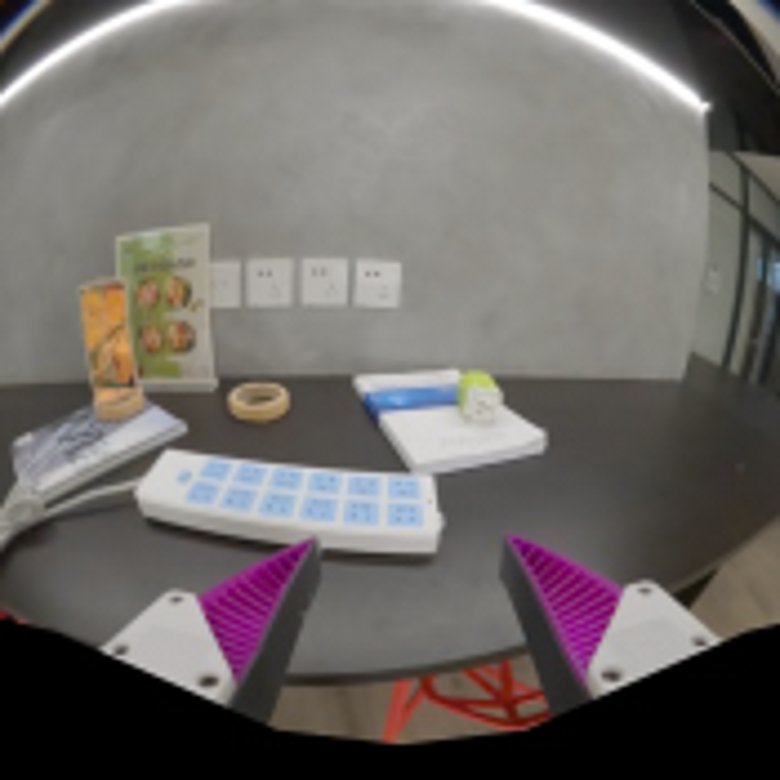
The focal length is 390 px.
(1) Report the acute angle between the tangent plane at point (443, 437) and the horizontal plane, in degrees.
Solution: 1°
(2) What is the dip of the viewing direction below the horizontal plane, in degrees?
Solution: 23°
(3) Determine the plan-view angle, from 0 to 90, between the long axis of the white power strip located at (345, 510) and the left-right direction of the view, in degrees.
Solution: 1°
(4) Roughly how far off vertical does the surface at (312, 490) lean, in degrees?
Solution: 88°
